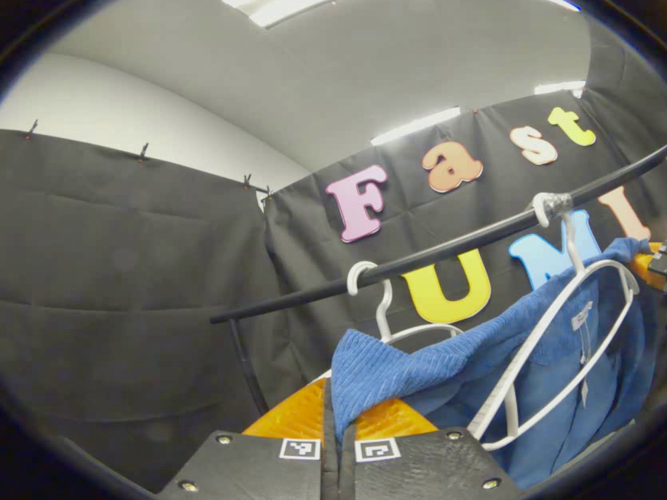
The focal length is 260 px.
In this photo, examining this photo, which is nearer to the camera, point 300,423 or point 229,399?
point 300,423

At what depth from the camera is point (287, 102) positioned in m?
2.03

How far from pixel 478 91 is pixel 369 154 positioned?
2.02 m

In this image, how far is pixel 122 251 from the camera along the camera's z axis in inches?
24.27

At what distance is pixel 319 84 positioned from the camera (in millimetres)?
1842

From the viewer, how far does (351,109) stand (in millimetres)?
2214

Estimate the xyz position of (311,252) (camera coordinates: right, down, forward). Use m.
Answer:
(-0.097, 0.015, 1.137)

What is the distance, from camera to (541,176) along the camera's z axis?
2.212 feet

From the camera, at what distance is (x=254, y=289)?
1024 millimetres

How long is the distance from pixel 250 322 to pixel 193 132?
5.464ft

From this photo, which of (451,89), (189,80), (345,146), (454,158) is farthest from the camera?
(345,146)

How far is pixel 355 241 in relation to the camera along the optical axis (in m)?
1.05

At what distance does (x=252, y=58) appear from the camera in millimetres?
1415

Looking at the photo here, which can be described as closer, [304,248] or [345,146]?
[304,248]

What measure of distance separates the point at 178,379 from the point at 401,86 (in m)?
2.82

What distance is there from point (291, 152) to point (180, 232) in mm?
2297

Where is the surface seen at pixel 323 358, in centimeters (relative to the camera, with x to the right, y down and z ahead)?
(-4.1, 47.3, 90.2)

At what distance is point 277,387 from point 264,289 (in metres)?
0.47

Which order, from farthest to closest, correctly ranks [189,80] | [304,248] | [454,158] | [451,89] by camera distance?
[451,89] → [189,80] → [304,248] → [454,158]

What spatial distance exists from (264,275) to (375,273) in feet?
3.11

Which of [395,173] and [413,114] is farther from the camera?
[413,114]

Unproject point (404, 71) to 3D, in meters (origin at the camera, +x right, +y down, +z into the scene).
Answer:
(0.639, -1.832, 1.708)

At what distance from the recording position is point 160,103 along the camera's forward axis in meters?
1.34
